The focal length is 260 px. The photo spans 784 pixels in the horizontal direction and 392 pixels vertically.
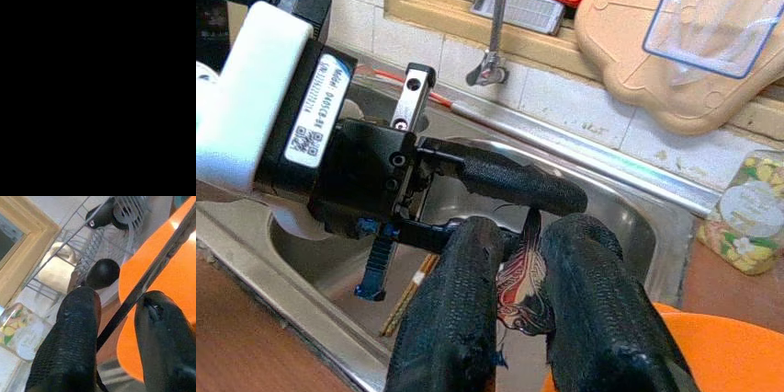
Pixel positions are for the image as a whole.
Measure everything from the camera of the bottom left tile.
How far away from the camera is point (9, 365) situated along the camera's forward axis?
49.8 cm

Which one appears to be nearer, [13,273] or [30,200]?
[13,273]

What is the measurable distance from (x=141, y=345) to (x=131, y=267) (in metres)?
0.206

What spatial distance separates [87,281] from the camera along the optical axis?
1.445ft

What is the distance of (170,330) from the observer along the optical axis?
0.071 m

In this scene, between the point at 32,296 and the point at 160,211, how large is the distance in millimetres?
333

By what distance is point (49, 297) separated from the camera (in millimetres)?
591

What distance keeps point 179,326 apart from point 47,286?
0.502 m

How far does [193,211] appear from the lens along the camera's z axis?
7.2 centimetres

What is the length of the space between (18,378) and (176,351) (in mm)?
467

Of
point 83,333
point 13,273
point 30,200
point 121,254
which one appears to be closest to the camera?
point 83,333

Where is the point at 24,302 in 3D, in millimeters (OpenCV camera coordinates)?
(-166, 19, 574)

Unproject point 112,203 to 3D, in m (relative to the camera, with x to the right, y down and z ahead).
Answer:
(0.034, -0.212, 0.596)

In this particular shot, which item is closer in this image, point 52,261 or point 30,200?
point 52,261

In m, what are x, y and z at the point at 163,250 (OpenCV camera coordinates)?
(0.021, -0.014, 0.081)

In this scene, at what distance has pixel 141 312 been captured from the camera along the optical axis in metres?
0.089

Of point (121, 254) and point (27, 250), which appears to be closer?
point (121, 254)

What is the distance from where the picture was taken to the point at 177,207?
0.375 metres

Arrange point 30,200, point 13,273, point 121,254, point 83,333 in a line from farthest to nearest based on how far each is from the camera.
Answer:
1. point 30,200
2. point 13,273
3. point 121,254
4. point 83,333

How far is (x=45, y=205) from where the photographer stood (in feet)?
2.433

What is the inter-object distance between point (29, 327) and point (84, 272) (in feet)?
0.589

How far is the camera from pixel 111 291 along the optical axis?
1.392ft

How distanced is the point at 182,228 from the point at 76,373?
0.166 ft
